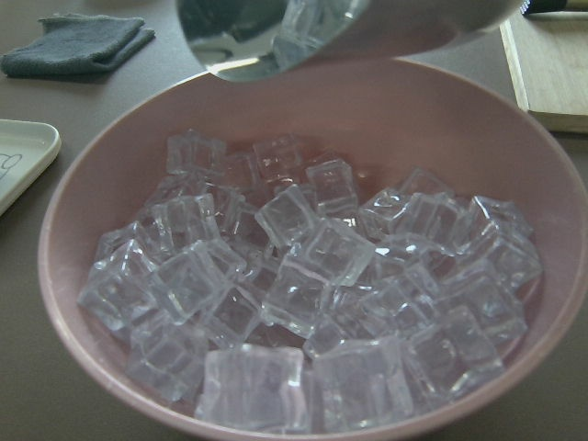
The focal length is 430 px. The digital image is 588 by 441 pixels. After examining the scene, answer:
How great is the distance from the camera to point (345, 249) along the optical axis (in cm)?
19.6

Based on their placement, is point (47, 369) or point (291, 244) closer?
point (291, 244)

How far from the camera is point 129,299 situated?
6.65 inches

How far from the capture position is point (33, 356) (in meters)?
0.234

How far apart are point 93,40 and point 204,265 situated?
423 millimetres

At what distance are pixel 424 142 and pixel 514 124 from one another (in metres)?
0.053

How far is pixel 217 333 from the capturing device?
17.4 centimetres

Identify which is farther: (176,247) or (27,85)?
(27,85)

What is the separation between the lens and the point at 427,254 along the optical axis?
7.65 inches

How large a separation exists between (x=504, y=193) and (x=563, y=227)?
4.0cm

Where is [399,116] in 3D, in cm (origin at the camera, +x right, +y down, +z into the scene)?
(5.8, -5.9, 23.8)

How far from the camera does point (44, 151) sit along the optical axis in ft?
1.173

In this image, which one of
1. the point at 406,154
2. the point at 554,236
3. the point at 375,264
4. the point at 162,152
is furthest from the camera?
the point at 406,154

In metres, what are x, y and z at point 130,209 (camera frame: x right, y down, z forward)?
(-0.079, -0.007, 0.206)

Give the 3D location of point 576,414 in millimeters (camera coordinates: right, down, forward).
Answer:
(128, 87, 193)

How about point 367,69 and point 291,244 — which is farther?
point 367,69

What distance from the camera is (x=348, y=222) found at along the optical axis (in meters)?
0.226

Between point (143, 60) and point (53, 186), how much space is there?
201 millimetres

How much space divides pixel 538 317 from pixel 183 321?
130mm

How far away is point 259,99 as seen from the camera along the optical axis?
0.790 feet

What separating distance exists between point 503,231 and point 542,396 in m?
0.084

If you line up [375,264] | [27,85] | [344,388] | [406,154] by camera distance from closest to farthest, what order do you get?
[344,388] < [375,264] < [406,154] < [27,85]

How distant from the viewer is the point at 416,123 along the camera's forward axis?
0.234 metres
